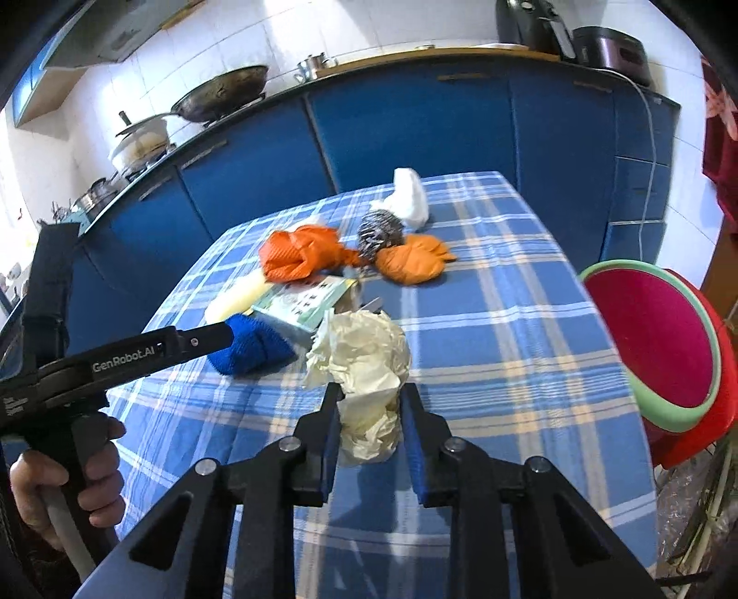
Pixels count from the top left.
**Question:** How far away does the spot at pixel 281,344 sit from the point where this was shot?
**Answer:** Roughly 20.1 centimetres from the viewpoint.

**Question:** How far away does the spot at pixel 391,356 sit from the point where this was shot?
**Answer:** Roughly 11.8 centimetres from the viewpoint.

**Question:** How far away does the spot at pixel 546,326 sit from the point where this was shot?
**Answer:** Roughly 17.2 centimetres from the viewpoint.

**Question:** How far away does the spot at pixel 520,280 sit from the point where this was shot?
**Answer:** Roughly 20.9 centimetres from the viewpoint.

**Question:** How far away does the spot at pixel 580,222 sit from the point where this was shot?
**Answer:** Roughly 66.1 centimetres from the viewpoint.

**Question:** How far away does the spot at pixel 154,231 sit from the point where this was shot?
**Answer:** Roughly 64.2 centimetres from the viewpoint.

